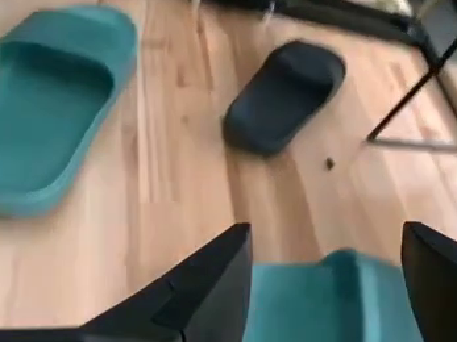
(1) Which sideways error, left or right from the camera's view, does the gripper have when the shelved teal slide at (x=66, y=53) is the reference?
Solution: right
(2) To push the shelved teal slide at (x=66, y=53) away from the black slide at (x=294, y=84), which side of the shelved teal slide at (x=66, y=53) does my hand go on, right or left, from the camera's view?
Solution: right
